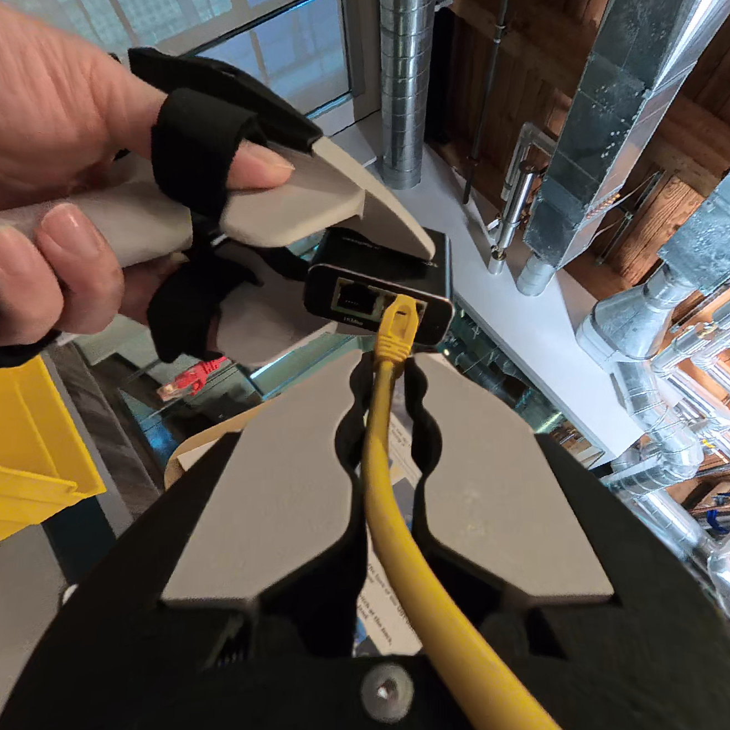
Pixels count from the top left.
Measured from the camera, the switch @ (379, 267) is 16.2 centimetres away.
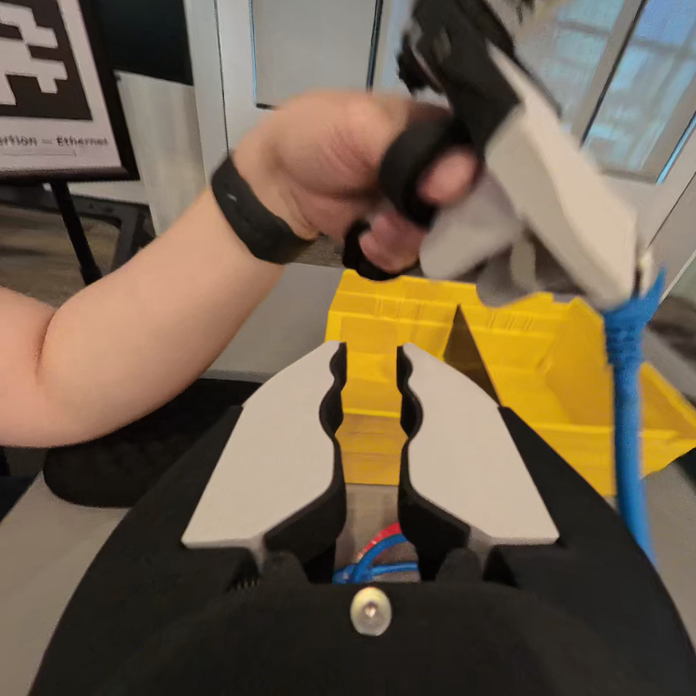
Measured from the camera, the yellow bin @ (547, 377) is 42.4 centimetres away.
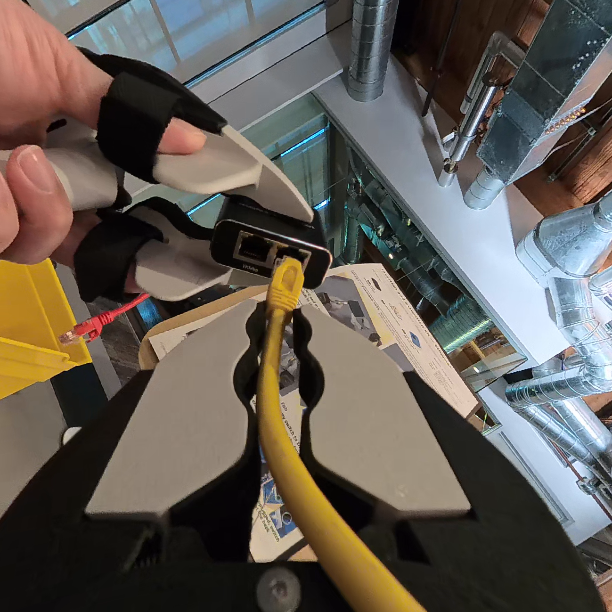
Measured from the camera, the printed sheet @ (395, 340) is 56.0 centimetres away.
